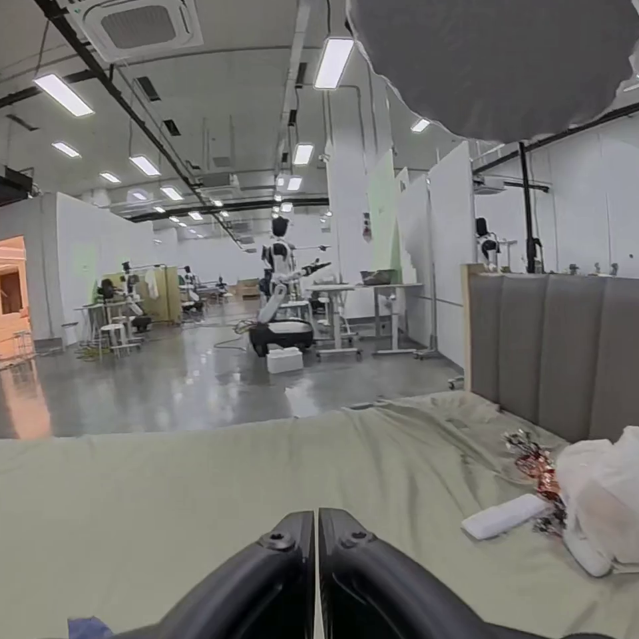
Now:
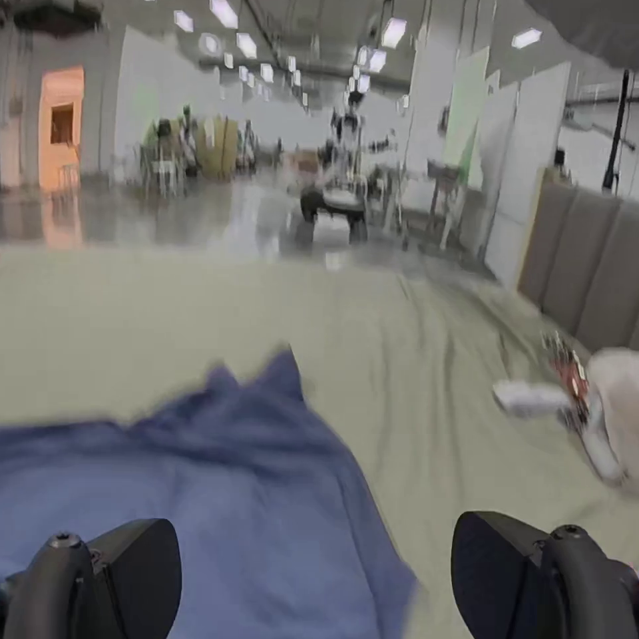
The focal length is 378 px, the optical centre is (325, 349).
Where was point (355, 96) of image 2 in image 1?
[280, 222]
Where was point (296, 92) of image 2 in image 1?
[227, 228]
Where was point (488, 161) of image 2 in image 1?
[417, 254]
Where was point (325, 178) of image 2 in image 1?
[269, 312]
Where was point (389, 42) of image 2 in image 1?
[300, 162]
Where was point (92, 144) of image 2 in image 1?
[41, 310]
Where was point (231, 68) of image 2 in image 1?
[163, 215]
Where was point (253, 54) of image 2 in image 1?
[179, 199]
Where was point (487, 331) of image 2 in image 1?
[447, 453]
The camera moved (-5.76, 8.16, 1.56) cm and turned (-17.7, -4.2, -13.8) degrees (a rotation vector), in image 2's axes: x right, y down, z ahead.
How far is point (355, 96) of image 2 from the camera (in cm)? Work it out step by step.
Match in image 1: (280, 222)
Lens distortion: too large to triangulate
Depth by eye ≈ 335.4 cm
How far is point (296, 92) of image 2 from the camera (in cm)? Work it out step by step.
Match in image 1: (227, 228)
Lens distortion: too large to triangulate
Depth by eye ≈ 597.6 cm
